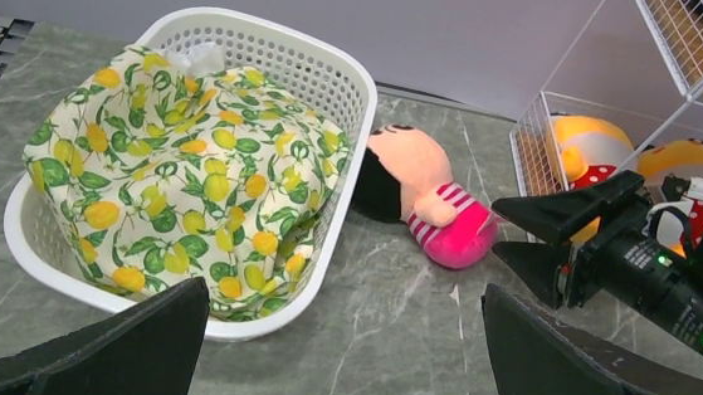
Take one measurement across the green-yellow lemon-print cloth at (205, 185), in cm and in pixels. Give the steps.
Actual size ≈ 23.5 cm
Edge pixels: (29, 142), (317, 213)
Size in the image = √((317 − 29)² + (213 − 142)²) = 297 px
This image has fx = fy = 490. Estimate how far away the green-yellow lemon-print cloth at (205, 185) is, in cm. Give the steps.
Depth = focal length × actual size ÷ size in the image = 490 × 23.5 ÷ 297 = 38.8 cm
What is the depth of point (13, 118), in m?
0.49
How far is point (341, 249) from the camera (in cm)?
51.0
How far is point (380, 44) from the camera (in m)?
0.62
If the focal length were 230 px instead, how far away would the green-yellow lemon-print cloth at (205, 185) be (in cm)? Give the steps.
Depth = focal length × actual size ÷ size in the image = 230 × 23.5 ÷ 297 = 18.2 cm
